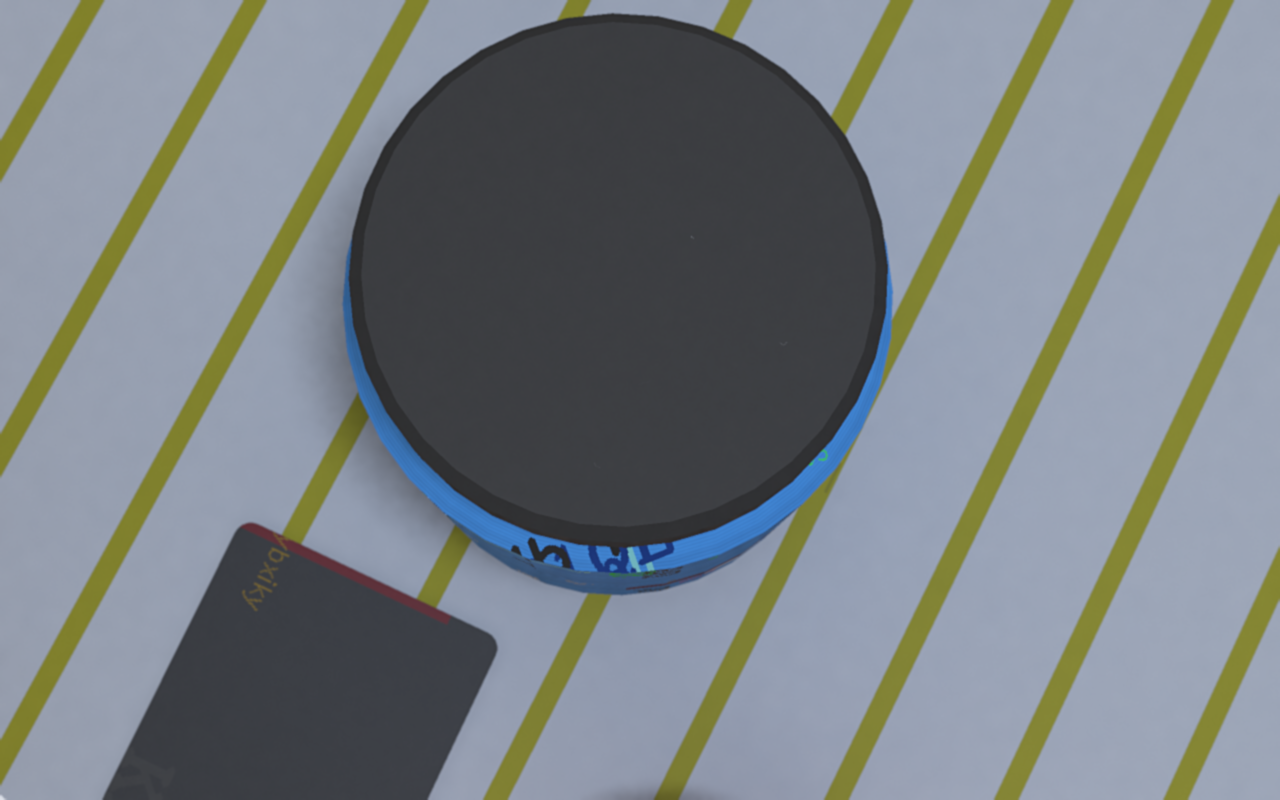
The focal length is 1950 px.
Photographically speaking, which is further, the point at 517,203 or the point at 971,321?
the point at 971,321

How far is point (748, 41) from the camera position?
381 mm

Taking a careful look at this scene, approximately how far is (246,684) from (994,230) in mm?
166

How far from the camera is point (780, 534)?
36.7cm

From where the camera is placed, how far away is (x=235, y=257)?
37.3 centimetres

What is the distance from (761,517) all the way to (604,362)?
1.38 inches

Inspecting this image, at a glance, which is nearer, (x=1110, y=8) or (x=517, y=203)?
(x=517, y=203)

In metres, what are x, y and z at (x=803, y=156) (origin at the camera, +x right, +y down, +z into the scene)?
(0.023, -0.034, 0.272)

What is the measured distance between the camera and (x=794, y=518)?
1.206ft

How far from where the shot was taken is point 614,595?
365 mm

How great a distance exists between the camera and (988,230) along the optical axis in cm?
37.6

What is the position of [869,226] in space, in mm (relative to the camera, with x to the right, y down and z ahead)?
(32, -24, 270)

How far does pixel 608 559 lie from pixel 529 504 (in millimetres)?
22

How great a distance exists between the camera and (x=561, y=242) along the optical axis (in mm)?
269

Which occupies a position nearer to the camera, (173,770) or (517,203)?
(517,203)

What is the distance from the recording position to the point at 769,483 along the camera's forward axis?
266mm

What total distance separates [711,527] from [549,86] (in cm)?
6.5

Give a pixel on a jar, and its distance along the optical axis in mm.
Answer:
(617,300), 268 mm
